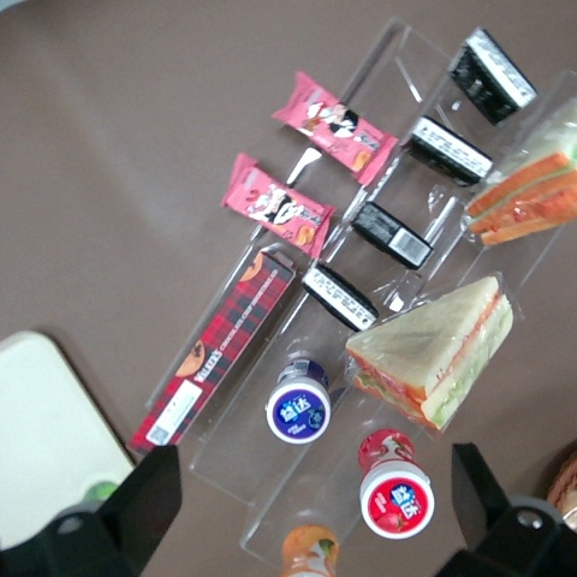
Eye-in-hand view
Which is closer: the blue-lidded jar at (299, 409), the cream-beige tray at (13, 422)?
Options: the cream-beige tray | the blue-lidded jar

the blue-lidded jar

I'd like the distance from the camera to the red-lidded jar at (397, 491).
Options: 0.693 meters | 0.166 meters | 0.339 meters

0.339 meters

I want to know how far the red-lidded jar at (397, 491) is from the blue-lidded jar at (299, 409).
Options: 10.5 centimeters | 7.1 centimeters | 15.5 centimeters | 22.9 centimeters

10.5 centimeters

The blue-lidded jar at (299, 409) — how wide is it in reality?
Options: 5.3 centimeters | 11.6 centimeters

5.3 centimeters

